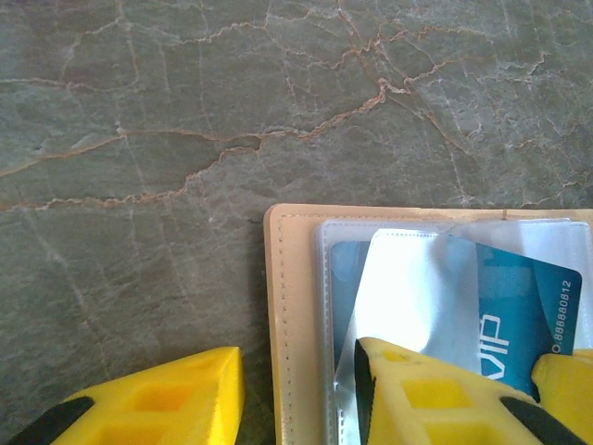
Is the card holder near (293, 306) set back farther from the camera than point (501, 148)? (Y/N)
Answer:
N.
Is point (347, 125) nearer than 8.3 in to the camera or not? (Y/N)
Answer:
Y.
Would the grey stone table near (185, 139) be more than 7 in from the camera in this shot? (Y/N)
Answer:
N.
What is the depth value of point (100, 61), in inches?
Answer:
4 in.
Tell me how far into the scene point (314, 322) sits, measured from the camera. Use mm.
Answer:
102 mm.
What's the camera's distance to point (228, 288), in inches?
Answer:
4 in.
